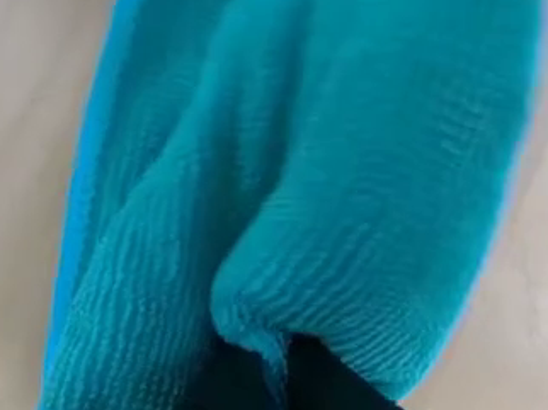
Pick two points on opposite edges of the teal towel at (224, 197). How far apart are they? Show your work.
Physical size ~ 8.1 cm
Endpoints: (75, 167), (485, 250)
Size in pixels = sqrt((485 - 75)**2 + (250 - 167)**2) = 418 px
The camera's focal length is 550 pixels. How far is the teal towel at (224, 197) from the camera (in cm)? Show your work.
Distance = focal length * physical size / size in pixels = 550 * 8.1 / 418 = 10.7 cm
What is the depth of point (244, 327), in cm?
9.8
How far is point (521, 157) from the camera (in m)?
0.113
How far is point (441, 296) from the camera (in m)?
0.108
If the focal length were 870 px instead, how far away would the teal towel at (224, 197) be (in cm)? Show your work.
Distance = focal length * physical size / size in pixels = 870 * 8.1 / 418 = 16.9 cm
